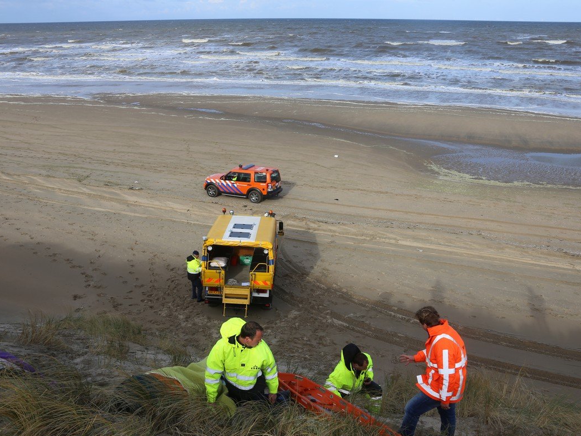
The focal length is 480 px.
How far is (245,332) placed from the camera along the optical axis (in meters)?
4.79

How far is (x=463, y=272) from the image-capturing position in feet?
40.6

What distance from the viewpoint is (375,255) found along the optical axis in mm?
13205

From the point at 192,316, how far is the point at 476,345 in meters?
5.93

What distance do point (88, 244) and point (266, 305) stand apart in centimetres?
594

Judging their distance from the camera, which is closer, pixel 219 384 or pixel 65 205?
pixel 219 384

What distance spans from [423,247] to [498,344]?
14.6 feet

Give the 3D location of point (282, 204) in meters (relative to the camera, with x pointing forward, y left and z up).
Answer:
(16.85, 0.28, 0.49)

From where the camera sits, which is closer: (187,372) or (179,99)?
(187,372)

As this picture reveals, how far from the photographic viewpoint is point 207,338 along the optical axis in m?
9.48

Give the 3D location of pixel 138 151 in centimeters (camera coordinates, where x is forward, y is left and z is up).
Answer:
(2186, 696, 306)

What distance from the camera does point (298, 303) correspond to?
10921mm

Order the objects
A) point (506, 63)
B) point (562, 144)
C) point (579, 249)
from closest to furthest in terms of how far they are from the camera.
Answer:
point (579, 249), point (562, 144), point (506, 63)

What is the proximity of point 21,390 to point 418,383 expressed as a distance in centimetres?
410

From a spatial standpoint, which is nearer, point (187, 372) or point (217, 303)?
point (187, 372)

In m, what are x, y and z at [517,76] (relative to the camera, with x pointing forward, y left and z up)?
(45.98, -22.04, 13.76)

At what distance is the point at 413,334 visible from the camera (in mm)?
9852

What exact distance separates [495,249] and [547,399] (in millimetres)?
7111

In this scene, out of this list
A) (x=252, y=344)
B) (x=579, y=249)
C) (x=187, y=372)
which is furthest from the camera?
(x=579, y=249)

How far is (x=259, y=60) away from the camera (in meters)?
58.1

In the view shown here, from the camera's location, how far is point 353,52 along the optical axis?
6455 centimetres

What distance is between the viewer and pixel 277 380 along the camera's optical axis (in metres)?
5.16

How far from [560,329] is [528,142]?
1796cm
